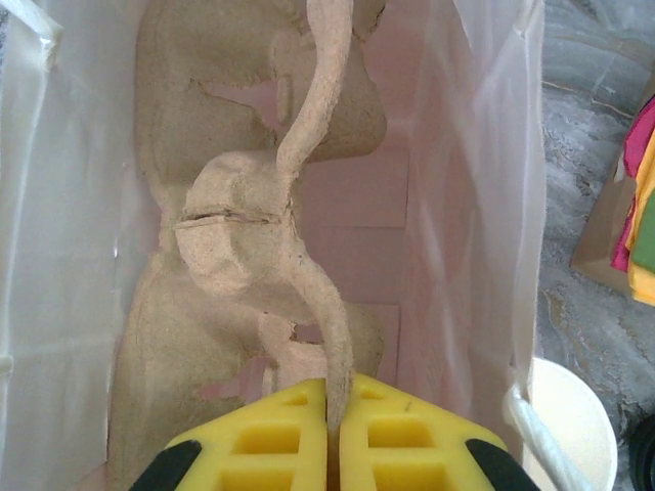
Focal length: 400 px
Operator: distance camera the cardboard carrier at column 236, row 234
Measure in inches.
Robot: around 3.7 inches
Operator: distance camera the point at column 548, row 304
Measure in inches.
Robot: around 12.6 inches
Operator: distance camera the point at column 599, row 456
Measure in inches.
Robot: around 7.6 inches
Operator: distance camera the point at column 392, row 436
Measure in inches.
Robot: around 2.8 inches
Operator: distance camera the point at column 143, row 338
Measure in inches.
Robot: around 5.0 inches
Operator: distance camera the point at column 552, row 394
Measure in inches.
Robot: around 7.8 inches
